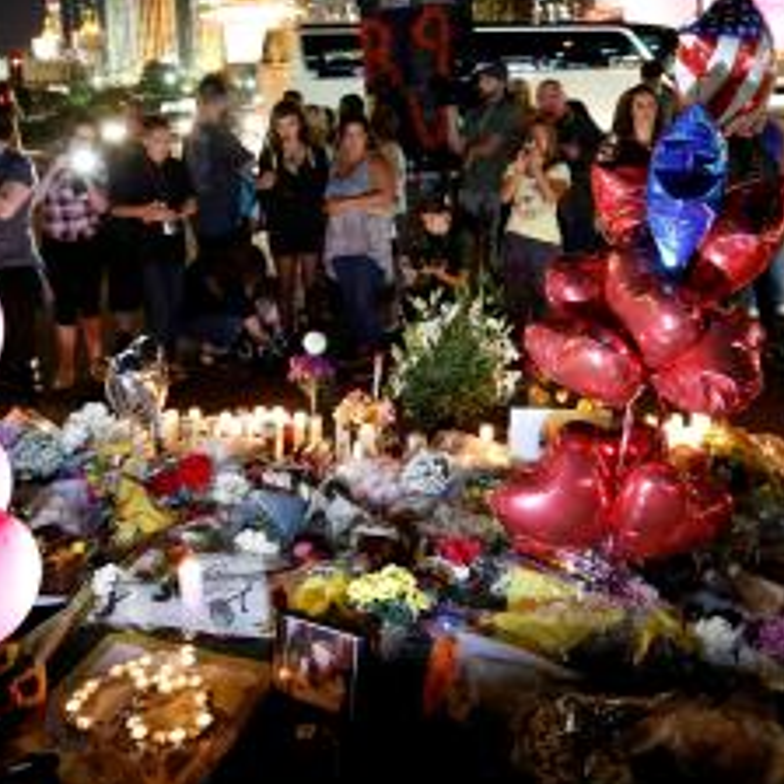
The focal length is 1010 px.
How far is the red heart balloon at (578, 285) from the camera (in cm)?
352.3
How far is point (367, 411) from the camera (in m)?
5.164
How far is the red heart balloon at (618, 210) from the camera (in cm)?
347.3
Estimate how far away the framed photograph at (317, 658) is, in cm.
331.2
